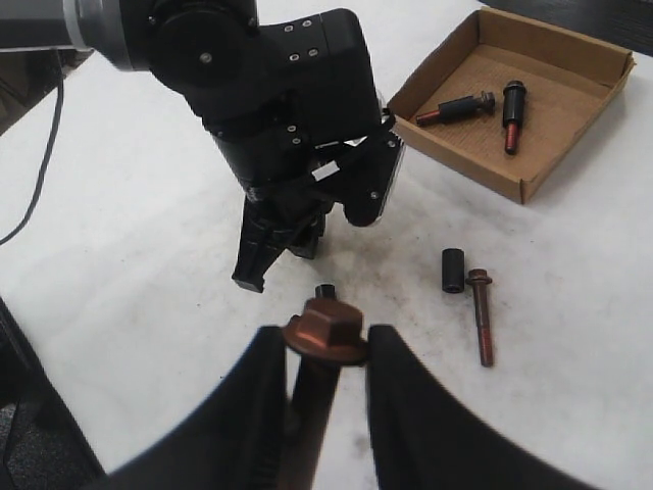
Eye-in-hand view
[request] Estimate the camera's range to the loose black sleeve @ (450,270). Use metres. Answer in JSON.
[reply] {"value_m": 0.411}
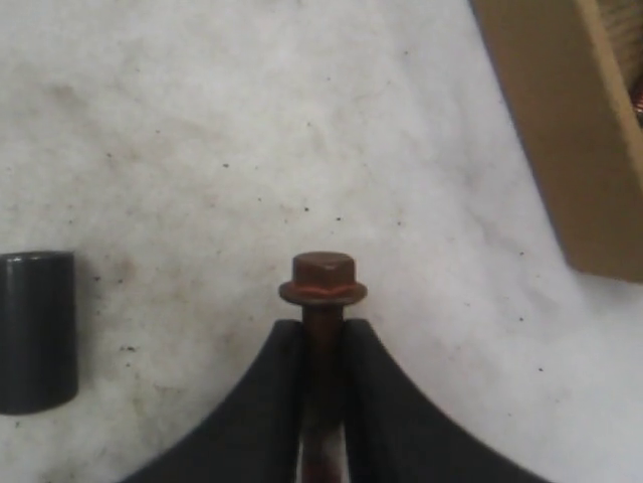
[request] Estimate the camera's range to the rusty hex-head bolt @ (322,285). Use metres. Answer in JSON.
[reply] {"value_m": 0.107}
